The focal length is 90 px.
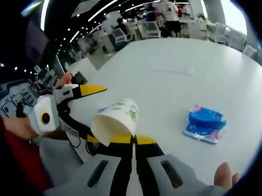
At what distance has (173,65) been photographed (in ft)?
1.358

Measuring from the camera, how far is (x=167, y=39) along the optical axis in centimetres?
69.6

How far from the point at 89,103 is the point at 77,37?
5.232 m

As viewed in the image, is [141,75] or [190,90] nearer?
[190,90]

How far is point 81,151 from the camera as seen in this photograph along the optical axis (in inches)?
11.29

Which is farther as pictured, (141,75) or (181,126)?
(141,75)

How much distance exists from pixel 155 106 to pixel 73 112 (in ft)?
1.746

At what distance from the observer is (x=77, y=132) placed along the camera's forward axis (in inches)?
5.89

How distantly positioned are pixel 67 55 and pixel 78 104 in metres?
5.200

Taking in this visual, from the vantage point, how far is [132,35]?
246.1cm

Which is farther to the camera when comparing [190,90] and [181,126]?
[190,90]

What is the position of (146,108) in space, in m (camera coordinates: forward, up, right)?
(0.318, -0.047, 0.051)

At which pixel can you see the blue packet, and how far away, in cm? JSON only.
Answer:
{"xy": [203, 125], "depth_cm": 17.8}

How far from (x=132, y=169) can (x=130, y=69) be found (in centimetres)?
52.0

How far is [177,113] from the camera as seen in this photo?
261mm

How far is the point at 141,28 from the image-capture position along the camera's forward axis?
2.692m

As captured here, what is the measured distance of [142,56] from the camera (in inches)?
23.70

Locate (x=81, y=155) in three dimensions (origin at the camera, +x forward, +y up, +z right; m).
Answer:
(0.272, -0.268, -0.231)
